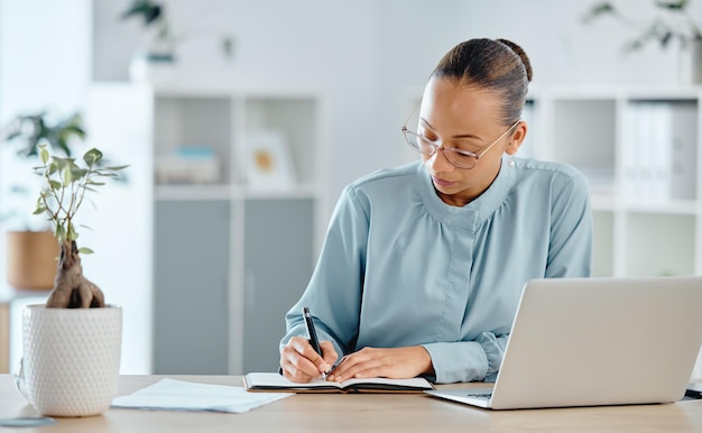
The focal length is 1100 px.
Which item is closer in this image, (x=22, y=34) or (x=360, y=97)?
(x=22, y=34)

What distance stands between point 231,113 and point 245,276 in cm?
72

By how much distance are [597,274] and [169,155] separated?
1.93m

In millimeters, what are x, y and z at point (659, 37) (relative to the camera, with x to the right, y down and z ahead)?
(1189, -689, 4223)

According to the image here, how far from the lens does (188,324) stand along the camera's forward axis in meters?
4.78

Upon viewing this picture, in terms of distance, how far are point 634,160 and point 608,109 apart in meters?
0.38

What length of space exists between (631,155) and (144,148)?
2075 mm

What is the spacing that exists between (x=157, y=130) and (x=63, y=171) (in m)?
3.38

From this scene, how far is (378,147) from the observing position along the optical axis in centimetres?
554

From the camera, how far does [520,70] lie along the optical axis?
2078 millimetres

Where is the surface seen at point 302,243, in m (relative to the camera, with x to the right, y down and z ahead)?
(-0.22, 0.12, 4.94)

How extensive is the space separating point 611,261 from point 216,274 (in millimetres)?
1691

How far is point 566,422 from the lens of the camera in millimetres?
1624

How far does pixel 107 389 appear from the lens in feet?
5.21

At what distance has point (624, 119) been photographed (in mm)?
4137

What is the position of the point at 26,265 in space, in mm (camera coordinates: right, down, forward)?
(-1166, 175, 3939)

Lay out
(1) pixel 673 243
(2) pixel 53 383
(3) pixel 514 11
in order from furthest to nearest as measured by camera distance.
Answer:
(3) pixel 514 11 > (1) pixel 673 243 > (2) pixel 53 383

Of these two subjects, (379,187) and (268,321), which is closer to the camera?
(379,187)

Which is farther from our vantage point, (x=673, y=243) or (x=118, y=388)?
(x=673, y=243)

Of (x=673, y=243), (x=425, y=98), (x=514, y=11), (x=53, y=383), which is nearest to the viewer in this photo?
(x=53, y=383)

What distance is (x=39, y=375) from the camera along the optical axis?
1569 mm

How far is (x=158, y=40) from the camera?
488 cm

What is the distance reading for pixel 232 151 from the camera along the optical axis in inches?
193
